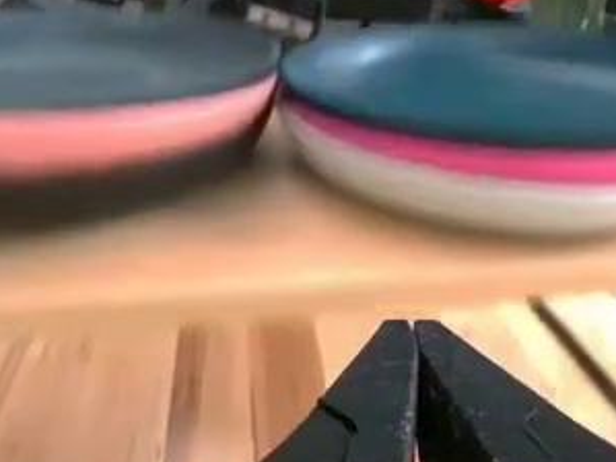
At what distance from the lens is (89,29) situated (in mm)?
347

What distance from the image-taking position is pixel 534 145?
0.205 meters

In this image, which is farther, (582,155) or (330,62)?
(330,62)

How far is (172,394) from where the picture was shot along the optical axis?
0.374 meters

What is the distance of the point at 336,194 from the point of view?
267 mm

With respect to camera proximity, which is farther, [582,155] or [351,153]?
[351,153]

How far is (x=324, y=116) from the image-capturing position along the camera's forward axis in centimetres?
24.0

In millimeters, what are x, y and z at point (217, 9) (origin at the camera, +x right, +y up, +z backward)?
(-64, 158, -481)

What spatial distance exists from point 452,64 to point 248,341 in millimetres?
206

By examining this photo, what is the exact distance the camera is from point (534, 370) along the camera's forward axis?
400 millimetres

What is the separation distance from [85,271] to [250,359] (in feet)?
0.680

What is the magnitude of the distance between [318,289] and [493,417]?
140 millimetres

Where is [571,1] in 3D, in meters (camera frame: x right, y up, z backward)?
(0.225, 0.196, -0.553)

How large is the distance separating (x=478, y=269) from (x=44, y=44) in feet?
0.826

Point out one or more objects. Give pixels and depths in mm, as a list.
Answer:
- pale plate [507,201]: 217 mm

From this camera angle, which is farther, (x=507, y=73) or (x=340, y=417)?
(x=507, y=73)

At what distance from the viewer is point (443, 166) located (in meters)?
0.217

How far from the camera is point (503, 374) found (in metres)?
0.081
